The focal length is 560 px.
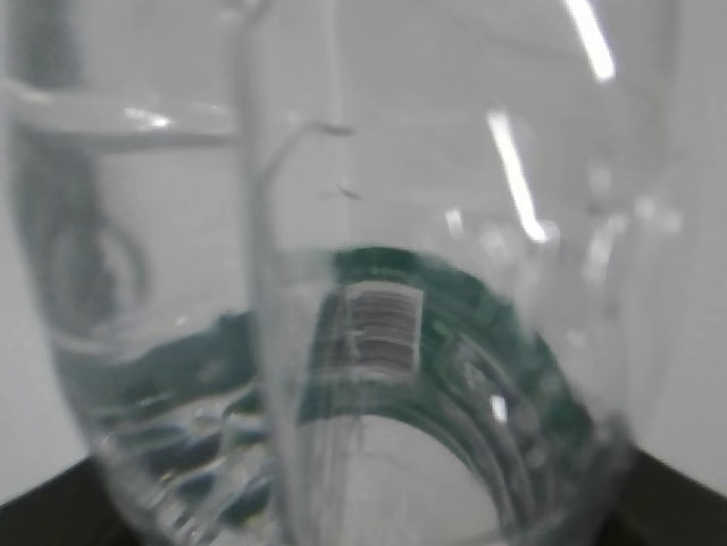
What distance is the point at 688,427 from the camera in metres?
0.239

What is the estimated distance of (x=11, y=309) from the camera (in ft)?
0.995

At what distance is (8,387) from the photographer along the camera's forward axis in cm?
30.0

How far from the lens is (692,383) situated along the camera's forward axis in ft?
0.791

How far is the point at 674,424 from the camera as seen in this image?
0.242 metres

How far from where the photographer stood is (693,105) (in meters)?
0.255

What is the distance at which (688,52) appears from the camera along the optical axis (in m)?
0.259
